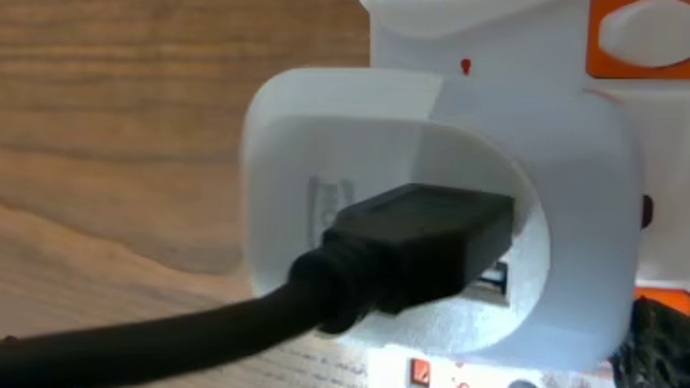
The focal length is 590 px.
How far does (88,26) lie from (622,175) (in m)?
0.180

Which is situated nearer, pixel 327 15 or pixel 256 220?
pixel 256 220

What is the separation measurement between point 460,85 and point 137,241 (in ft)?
0.501

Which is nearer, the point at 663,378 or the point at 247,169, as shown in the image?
the point at 663,378

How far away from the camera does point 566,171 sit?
82mm

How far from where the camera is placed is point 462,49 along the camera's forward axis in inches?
4.38

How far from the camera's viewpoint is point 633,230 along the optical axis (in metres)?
0.083

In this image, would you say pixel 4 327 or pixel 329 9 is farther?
pixel 4 327

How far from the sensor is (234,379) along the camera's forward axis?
0.199m

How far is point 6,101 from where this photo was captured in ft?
0.740

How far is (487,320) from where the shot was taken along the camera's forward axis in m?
0.089

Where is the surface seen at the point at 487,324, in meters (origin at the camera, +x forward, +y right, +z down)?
(0.089, 0.021, 0.019)

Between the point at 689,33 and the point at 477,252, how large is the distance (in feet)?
0.205

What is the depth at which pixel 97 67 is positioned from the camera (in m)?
0.197

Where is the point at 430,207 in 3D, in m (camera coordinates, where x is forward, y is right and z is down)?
(0.073, 0.010, 0.002)

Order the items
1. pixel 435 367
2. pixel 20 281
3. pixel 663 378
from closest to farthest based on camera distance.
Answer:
pixel 663 378, pixel 435 367, pixel 20 281

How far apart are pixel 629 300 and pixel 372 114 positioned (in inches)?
1.78

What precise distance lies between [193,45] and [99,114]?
0.051 m

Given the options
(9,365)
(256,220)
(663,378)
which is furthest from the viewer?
(256,220)

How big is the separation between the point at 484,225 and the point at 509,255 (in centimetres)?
1.6

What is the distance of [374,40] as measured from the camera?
12.0 centimetres

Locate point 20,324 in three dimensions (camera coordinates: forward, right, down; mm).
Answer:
(253, -145, 58)

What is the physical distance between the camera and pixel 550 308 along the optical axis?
85 millimetres
